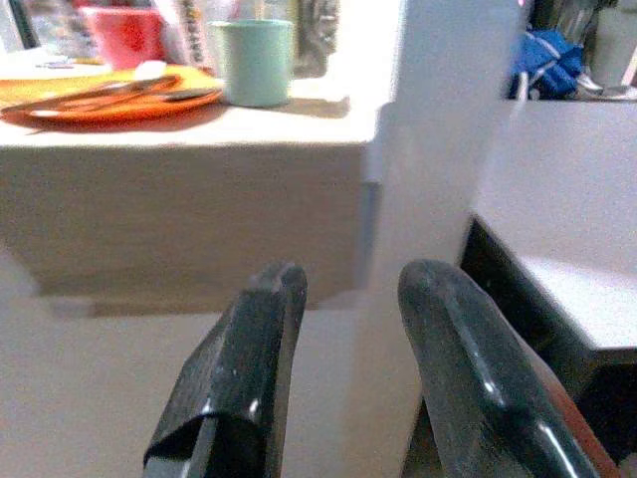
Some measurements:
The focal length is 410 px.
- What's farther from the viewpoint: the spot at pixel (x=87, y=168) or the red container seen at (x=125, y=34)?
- the red container seen at (x=125, y=34)
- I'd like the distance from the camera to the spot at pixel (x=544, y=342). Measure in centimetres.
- 31.6 cm
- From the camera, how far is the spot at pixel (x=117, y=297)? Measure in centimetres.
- 40.1 cm
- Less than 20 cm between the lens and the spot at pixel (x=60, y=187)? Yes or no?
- no
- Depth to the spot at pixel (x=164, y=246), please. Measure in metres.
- 0.374 m
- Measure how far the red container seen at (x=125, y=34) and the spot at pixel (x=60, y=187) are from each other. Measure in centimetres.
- 35.1 cm
